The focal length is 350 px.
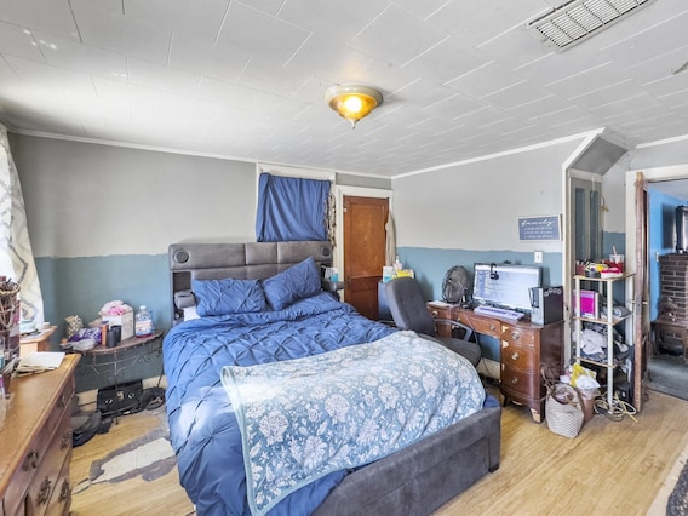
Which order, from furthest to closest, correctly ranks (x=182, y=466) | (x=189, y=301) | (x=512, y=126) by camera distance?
(x=189, y=301) > (x=512, y=126) > (x=182, y=466)

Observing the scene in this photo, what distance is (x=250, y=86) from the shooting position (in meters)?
2.12

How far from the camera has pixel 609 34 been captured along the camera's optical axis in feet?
5.01

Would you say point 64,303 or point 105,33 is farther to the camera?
point 64,303

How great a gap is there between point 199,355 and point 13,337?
95cm

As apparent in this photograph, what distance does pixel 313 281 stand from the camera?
156 inches

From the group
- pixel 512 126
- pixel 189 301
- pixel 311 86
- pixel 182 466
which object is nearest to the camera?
pixel 182 466

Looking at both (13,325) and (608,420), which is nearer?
(13,325)

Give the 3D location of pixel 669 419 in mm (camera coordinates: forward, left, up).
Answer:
(2796, -2708, -1345)

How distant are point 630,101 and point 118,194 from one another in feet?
13.9

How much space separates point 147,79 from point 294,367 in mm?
1888

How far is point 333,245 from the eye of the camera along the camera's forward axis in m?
4.61

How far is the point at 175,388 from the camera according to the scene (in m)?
2.17

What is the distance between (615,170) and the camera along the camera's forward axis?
3393mm

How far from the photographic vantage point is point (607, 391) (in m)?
2.99

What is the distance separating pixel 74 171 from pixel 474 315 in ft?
13.0

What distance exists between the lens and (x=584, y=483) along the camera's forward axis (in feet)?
7.00

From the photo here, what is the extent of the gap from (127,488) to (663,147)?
4.99 m

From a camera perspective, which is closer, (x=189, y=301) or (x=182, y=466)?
(x=182, y=466)

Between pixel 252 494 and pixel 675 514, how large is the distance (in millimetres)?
1454

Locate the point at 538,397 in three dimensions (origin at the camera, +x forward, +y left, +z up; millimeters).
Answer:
(2862, -1635, -1175)

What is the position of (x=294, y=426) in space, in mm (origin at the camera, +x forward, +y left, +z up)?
(1597, 222, -772)

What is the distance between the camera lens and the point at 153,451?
2.61 metres
